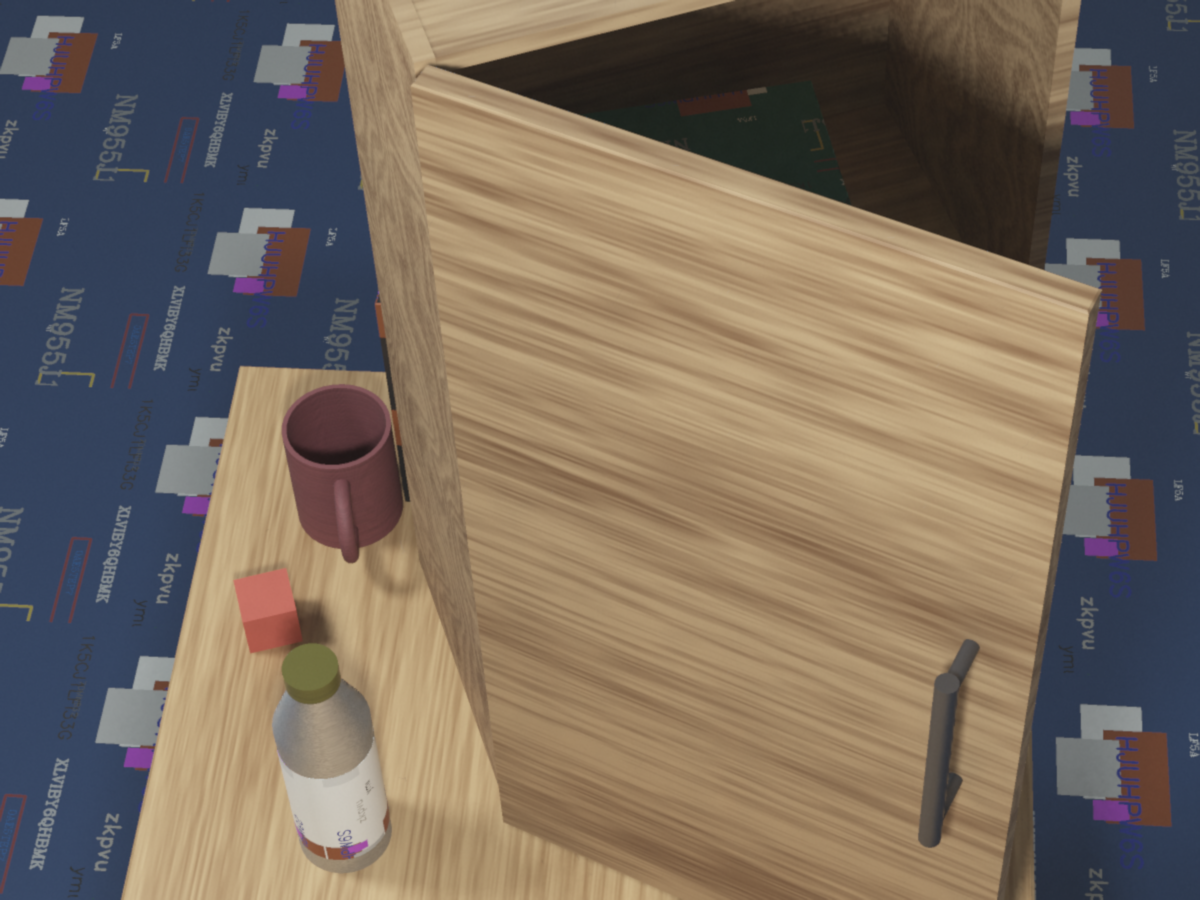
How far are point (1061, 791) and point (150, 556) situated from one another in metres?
0.88

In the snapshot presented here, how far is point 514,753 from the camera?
1.47 m

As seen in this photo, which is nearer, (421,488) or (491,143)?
(491,143)

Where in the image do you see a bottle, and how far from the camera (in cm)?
(330, 763), 143.9 cm

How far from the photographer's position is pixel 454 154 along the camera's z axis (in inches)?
43.76

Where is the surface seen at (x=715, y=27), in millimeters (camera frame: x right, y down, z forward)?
(60, -220, 1400)

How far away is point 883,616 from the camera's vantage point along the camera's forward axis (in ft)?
3.97

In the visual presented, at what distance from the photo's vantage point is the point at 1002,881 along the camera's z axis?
1.34 meters

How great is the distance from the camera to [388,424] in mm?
1630

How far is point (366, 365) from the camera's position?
2.70 meters

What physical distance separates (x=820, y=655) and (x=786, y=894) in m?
0.23

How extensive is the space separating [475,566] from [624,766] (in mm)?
154

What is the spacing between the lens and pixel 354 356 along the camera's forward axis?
8.872 ft

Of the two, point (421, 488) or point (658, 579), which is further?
point (421, 488)

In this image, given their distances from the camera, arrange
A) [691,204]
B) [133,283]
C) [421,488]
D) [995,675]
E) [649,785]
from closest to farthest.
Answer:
[691,204] < [995,675] < [649,785] < [421,488] < [133,283]

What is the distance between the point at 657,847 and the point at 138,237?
1506 mm

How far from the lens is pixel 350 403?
1.66 m

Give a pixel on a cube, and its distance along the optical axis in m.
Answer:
(268, 610), 1.605 m

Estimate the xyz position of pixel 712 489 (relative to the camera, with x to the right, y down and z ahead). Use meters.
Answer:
(0.050, 0.018, 1.200)
